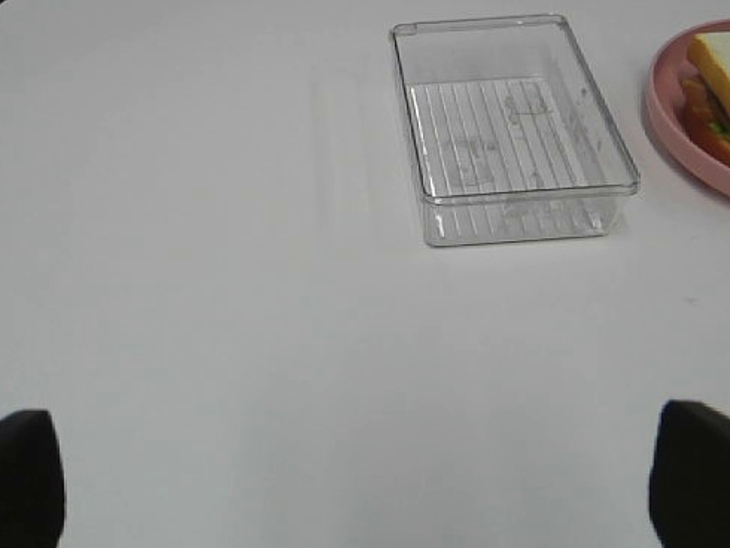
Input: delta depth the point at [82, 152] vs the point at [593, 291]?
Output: 3.2 inches
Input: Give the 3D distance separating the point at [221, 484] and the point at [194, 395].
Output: 2.2 inches
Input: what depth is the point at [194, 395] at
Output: 15.8 inches
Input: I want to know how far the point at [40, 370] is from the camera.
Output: 16.2 inches
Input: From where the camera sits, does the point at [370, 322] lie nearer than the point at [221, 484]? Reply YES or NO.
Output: NO
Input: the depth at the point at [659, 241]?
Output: 18.7 inches
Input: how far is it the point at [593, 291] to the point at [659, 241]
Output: 2.5 inches
